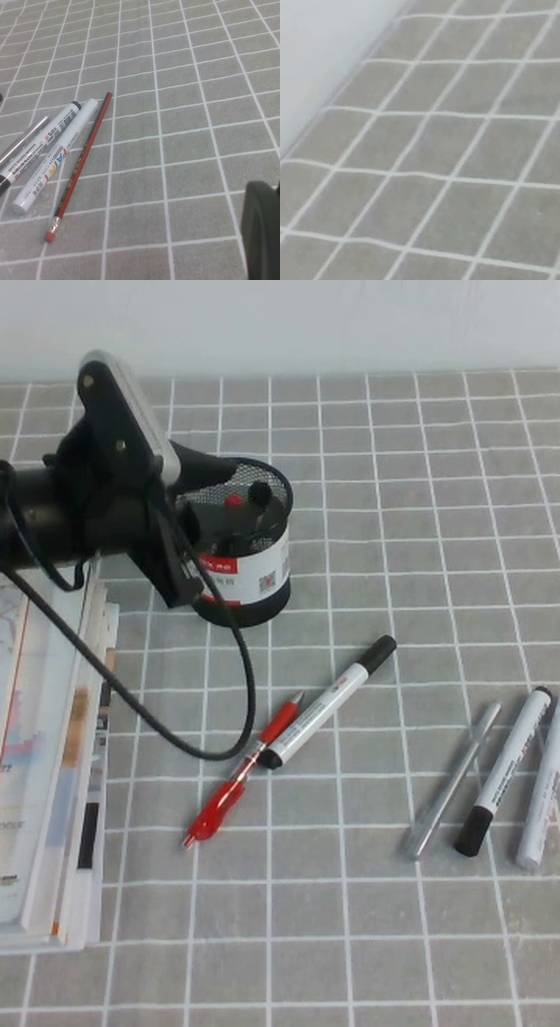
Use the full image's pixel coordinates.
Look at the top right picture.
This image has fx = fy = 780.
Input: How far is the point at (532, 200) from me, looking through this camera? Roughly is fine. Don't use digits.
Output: thirty-six centimetres
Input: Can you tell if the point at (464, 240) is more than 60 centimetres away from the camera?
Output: nope
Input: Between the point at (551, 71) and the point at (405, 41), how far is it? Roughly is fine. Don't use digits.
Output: twelve centimetres
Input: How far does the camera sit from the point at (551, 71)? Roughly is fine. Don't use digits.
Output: forty-three centimetres
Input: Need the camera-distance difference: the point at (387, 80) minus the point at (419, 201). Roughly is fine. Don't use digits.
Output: ten centimetres
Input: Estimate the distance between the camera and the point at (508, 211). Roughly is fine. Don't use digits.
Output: thirty-six centimetres
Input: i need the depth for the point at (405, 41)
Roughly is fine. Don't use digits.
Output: fifty-one centimetres
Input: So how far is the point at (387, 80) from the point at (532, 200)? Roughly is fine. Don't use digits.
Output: sixteen centimetres
